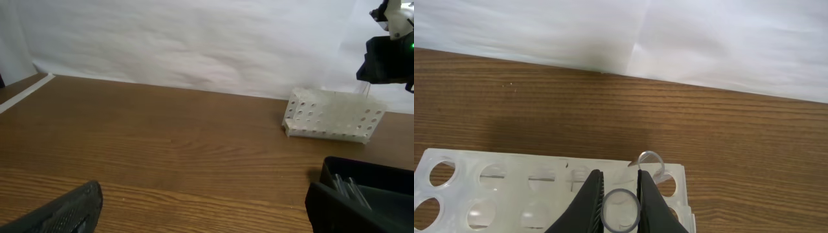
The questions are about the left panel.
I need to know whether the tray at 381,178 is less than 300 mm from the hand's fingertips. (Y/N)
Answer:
N
